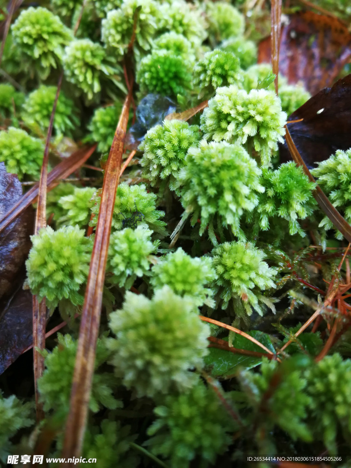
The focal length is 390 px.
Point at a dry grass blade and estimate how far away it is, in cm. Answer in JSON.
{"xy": [93, 298], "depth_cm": 7.5}
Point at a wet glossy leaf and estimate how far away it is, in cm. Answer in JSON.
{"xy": [235, 360], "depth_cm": 8.1}
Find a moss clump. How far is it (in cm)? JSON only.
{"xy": [157, 342], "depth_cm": 6.7}
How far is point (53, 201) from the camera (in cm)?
10.7
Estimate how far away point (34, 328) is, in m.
0.088
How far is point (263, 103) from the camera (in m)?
0.086
